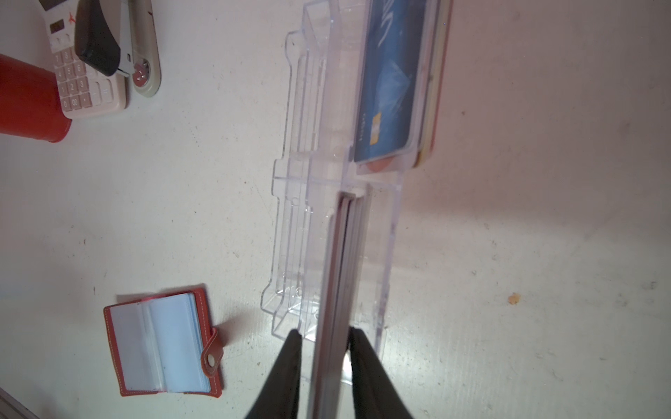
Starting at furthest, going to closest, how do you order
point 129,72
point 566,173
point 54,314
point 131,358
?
point 54,314
point 131,358
point 129,72
point 566,173

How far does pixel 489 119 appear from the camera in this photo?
0.511 ft

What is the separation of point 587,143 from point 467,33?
98 millimetres

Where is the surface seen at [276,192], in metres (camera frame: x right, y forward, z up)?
(-0.043, 0.216, 0.014)

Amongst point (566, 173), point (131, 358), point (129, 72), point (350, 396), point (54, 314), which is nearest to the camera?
point (566, 173)

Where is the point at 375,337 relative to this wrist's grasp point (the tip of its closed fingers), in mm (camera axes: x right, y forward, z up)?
(40, 89, -44)

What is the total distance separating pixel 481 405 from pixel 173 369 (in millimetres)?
296

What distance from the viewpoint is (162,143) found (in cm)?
26.7

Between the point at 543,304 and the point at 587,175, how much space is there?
0.078 m

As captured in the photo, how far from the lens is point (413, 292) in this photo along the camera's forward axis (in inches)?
6.91

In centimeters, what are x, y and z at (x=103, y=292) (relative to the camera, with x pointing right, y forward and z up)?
(-29.7, 31.6, -10.4)

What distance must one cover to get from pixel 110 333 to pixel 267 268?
0.240 m

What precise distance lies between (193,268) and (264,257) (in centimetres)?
9.3

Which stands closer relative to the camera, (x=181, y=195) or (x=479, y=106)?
(x=479, y=106)

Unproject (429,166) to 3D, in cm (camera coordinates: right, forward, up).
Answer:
(7.6, 16.9, 2.9)

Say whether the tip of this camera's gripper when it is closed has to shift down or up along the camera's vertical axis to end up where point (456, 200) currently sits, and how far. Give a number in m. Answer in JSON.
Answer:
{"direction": "up", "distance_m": 0.056}

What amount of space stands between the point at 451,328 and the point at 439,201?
8.5 centimetres

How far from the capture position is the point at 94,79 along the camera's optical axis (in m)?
0.282

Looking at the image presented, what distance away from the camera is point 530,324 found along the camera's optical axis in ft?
0.494

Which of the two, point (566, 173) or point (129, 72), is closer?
point (566, 173)

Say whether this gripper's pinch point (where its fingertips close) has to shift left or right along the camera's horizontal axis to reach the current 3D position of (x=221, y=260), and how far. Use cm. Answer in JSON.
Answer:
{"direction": "left", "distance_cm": 10.6}

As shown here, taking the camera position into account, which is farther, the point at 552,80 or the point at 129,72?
the point at 129,72

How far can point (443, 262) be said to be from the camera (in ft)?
0.550

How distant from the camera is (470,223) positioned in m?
0.161

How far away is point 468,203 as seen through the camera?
0.161 m

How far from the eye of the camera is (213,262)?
24.5 centimetres

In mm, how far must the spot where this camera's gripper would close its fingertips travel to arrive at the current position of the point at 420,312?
109
